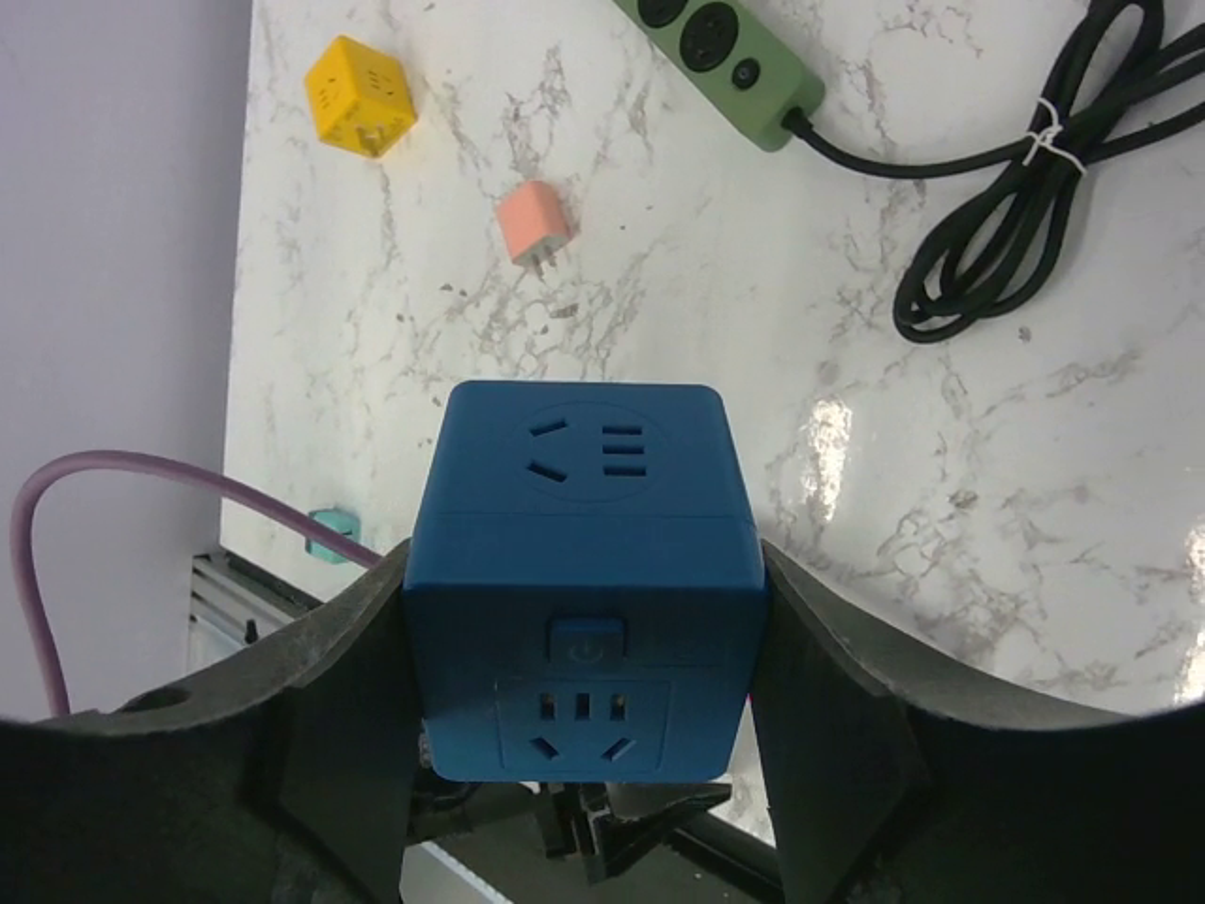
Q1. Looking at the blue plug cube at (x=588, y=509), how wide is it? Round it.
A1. Just about 0.06 m.

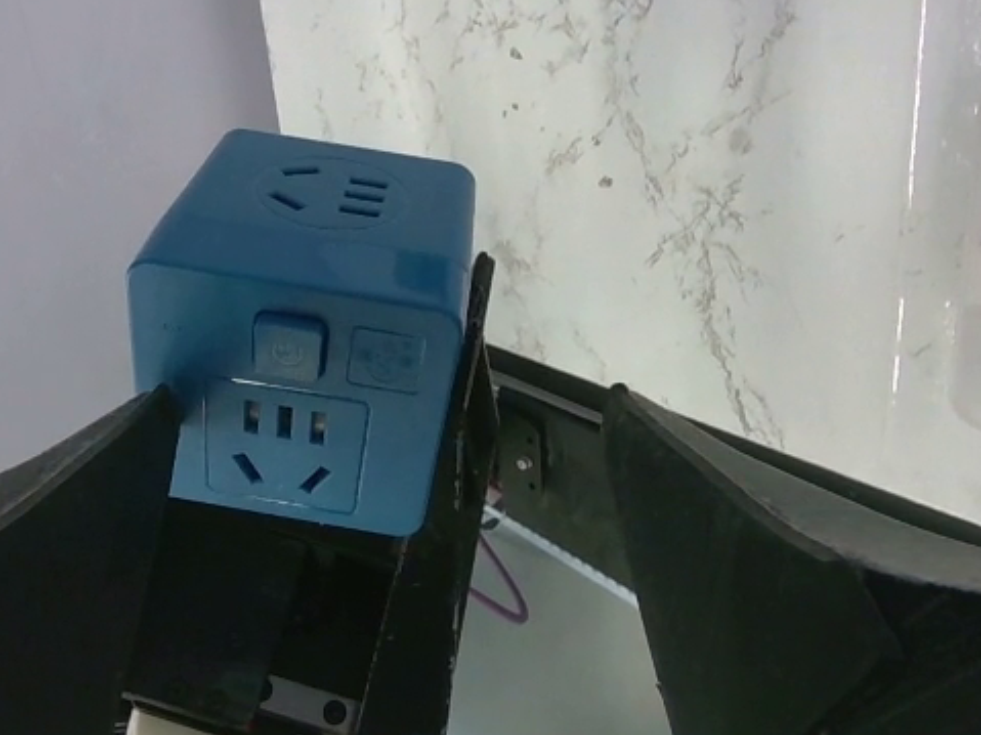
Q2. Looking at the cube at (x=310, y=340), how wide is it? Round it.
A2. Just about 0.06 m.

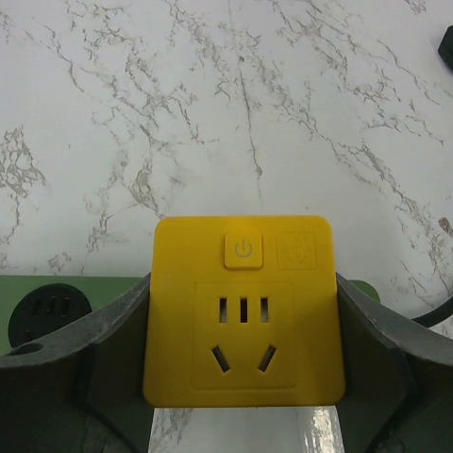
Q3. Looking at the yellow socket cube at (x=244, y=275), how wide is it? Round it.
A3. Just about 0.06 m.

